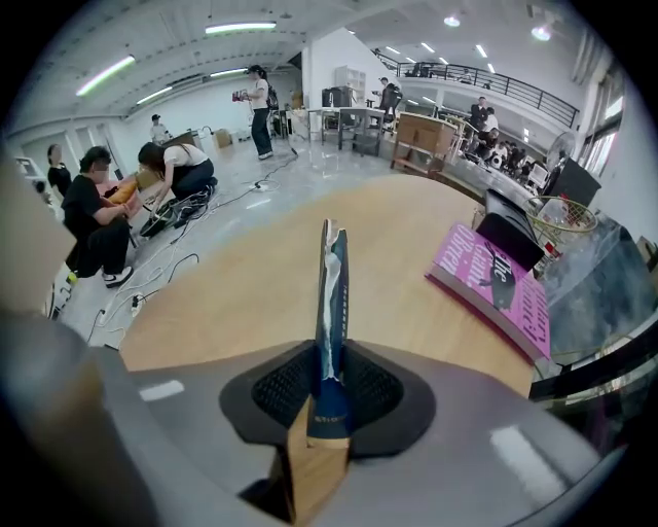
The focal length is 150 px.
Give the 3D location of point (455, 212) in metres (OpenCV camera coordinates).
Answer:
(0.334, -0.137, 0.333)

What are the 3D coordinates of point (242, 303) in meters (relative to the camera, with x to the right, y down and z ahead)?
(-0.109, 0.048, 0.177)

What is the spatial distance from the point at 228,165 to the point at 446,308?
3.285 meters

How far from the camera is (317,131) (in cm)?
312.2

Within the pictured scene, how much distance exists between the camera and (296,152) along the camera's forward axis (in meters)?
2.318

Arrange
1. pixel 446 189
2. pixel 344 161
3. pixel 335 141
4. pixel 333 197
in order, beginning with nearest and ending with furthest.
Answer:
pixel 333 197 < pixel 446 189 < pixel 344 161 < pixel 335 141

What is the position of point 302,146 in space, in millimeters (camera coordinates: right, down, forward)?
(-552, -2455, 2773)

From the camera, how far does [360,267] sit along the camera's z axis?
215 millimetres

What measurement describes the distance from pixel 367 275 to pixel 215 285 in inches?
8.42

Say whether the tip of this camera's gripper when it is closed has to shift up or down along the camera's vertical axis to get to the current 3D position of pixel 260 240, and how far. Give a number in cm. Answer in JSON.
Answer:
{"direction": "up", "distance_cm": 9.4}

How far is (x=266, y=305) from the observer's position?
17.7 cm

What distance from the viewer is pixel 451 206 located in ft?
1.157

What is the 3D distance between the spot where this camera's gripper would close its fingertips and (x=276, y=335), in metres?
0.074

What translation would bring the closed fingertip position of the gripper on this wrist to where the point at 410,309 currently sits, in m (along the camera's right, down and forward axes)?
(0.106, 0.002, 0.067)

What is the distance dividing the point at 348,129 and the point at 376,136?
0.729 m

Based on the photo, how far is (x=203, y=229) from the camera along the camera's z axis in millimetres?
1005

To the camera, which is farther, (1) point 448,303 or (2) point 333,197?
(2) point 333,197

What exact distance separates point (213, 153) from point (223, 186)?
8.194 ft

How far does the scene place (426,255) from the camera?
0.757 feet

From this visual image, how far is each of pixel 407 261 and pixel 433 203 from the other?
10.13 inches

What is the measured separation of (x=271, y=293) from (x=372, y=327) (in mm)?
127

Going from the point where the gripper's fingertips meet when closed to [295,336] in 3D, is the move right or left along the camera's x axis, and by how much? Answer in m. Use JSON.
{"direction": "left", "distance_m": 0.029}

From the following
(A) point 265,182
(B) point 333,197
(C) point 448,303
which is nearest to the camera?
(C) point 448,303

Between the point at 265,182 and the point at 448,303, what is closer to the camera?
the point at 448,303

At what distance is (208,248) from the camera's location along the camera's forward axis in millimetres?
873

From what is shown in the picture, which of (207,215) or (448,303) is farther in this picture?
(207,215)

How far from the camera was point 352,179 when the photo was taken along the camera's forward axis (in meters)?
1.549
